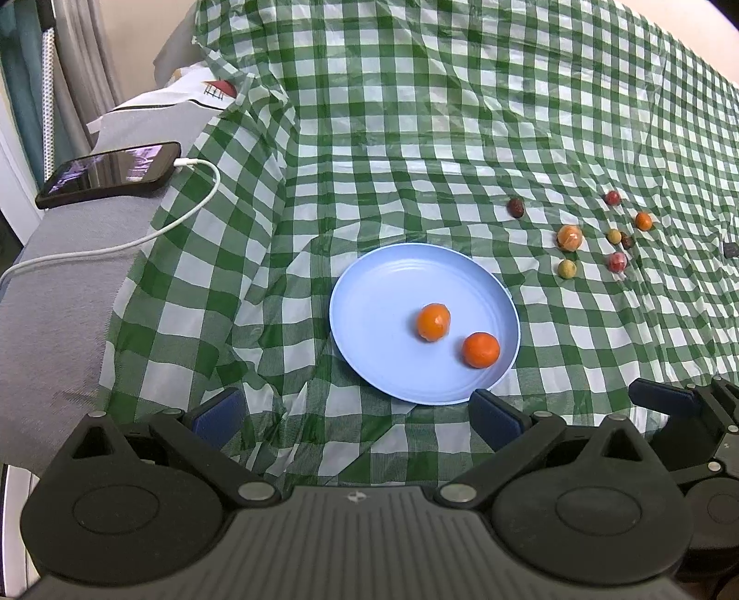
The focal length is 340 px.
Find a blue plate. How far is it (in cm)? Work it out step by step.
Position in the image: (378, 297)
Opposite edges: (332, 293), (516, 354)
Span in pixels = sqrt((516 - 332)**2 + (354 - 293)**2) = 194 px
True span ~ 19.9 cm
Distance = focal length * true span / span in pixels = 340 * 19.9 / 194 = 34.9 cm
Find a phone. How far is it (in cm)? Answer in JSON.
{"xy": [139, 169], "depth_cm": 25.3}
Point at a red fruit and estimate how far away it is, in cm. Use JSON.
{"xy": [612, 199], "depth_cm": 51.3}
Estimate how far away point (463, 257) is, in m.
0.393
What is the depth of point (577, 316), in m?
0.374
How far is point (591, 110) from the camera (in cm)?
53.8
